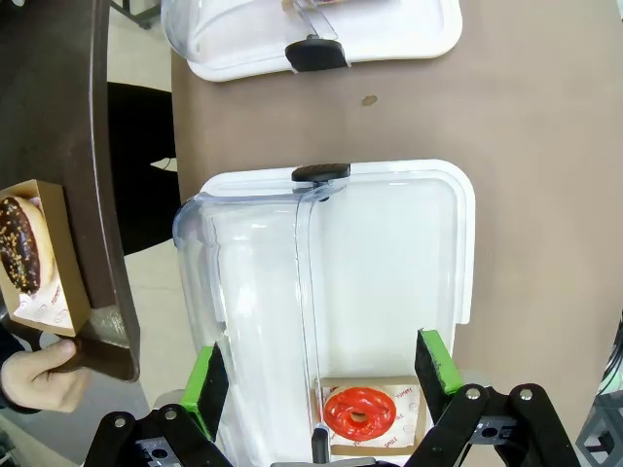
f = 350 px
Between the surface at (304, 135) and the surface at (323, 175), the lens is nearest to the surface at (323, 175).
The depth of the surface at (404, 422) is 0.43 metres.
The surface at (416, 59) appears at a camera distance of 0.33 metres.
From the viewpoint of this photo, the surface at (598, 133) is 0.30 metres away.
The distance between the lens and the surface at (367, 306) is 0.40 metres.
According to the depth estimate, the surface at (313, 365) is 0.43 metres from the camera.
